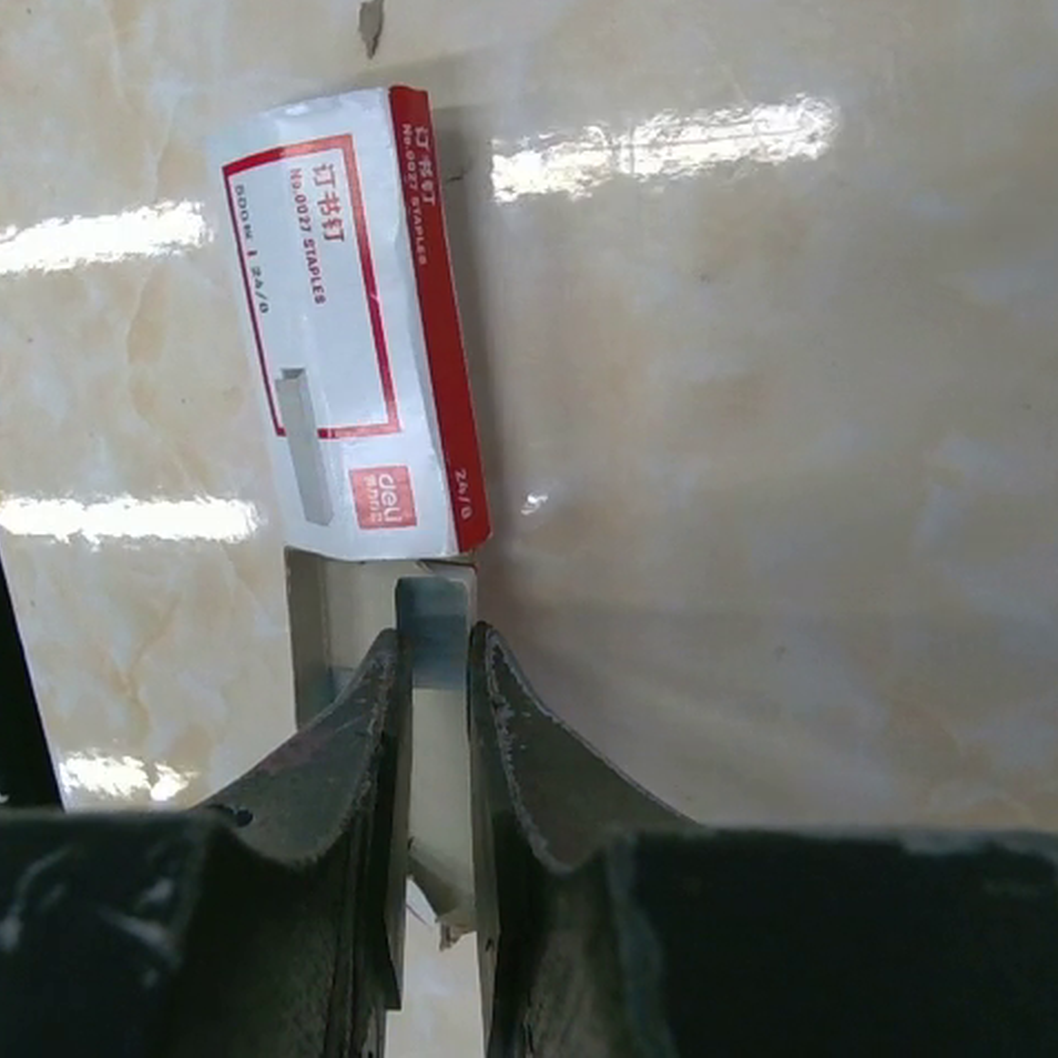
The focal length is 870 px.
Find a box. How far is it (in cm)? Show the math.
Location: (327, 182)
Opposite edges: (315, 100), (381, 557)
Span in the image = √((381 − 315)² + (557 − 100)²) = 462 px
True span ≈ 6.7 cm
Distance = focal length × true span / span in the image = 870 × 6.7 / 462 = 12.6 cm
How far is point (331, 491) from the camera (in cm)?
14.0
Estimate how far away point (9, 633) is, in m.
0.21
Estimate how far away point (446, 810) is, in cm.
16.9
